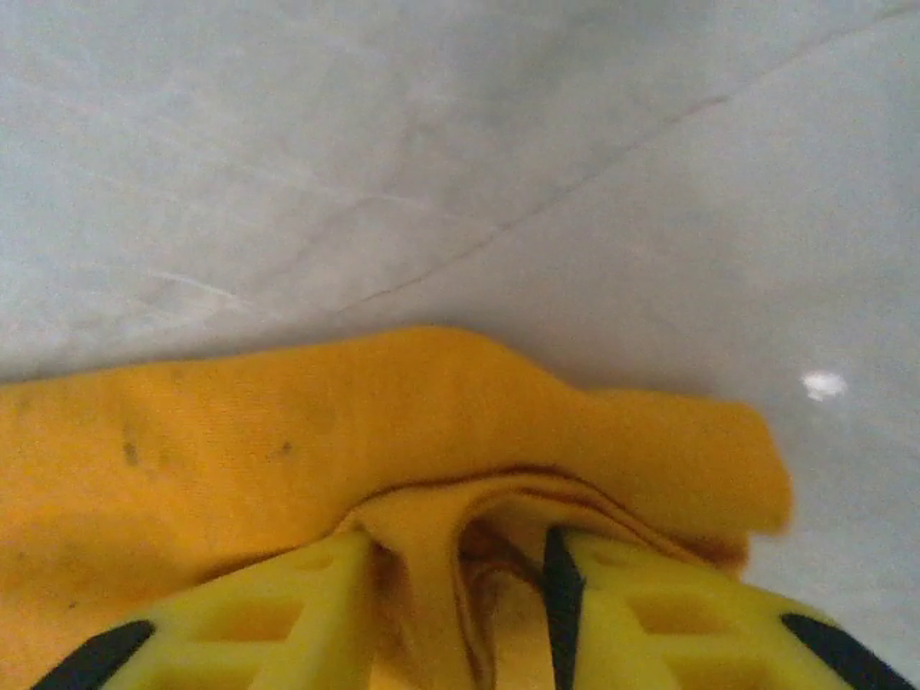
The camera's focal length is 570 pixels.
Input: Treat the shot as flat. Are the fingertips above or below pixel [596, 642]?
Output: Above
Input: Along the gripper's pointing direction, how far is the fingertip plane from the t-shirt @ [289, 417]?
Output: ~0.8 centimeters
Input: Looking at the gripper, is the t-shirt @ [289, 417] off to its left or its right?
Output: Left
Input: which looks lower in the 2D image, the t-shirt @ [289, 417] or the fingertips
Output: The fingertips
